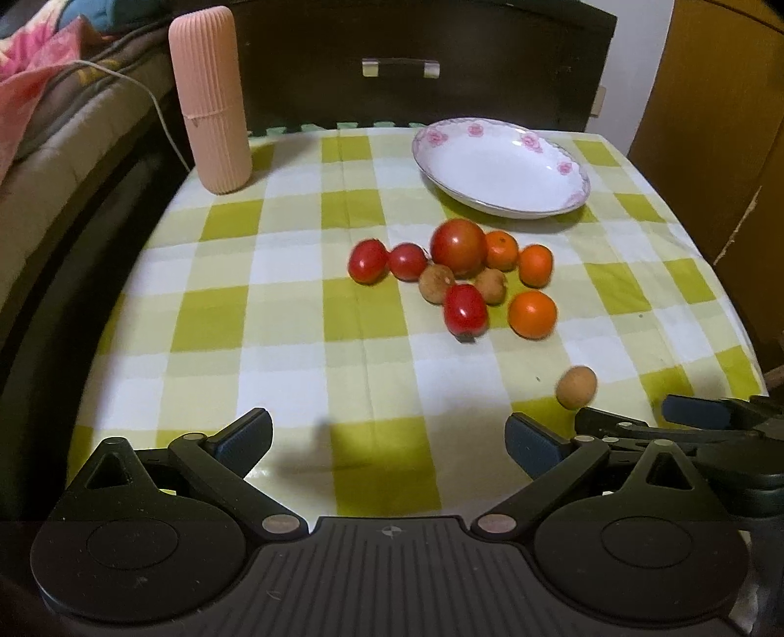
Jaw opening for the large tomato near (458, 246)? Answer in cm. Tell me briefly.
My estimate is 4.1 centimeters.

Which is further into the scene, the pink ribbed cylinder or the white floral plate? Tell me briefly.
The white floral plate.

What's the camera depth reading for the large tomato near (458, 246)? Answer in cm. Tell me briefly.
24.9 centimeters.

